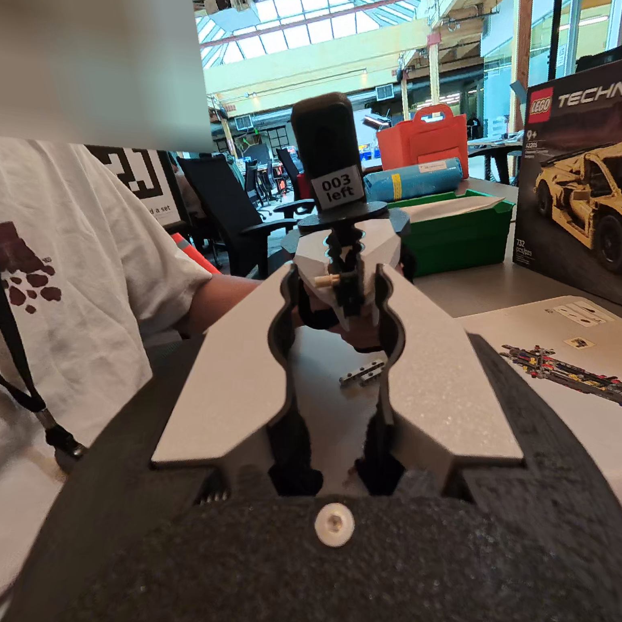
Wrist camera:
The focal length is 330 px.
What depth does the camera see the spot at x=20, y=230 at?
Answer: Around 11.8 inches.
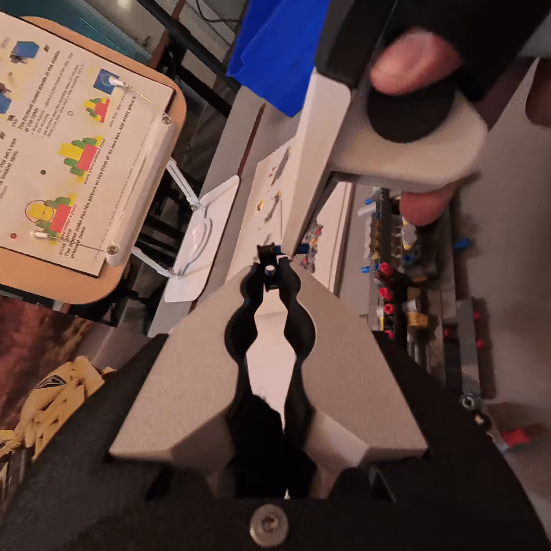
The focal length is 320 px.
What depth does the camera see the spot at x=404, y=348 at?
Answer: Around 7.0 inches.
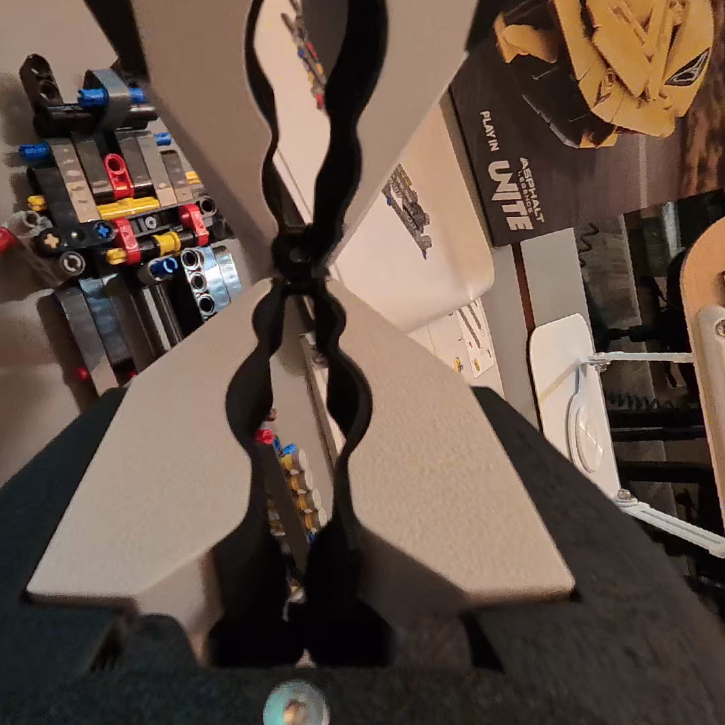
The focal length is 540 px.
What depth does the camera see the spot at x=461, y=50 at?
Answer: Around 4.3 inches.
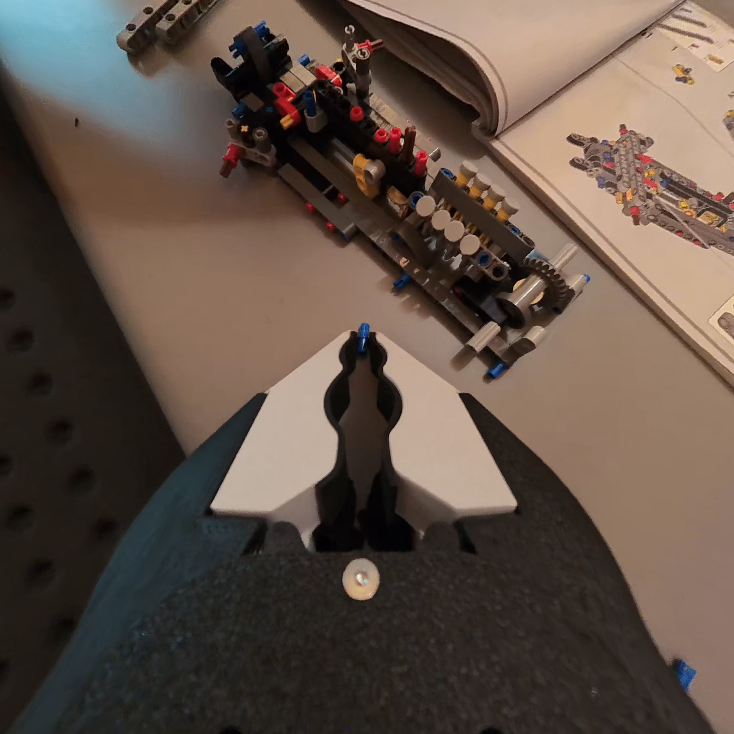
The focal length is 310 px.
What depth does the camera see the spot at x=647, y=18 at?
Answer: Around 7.4 inches.
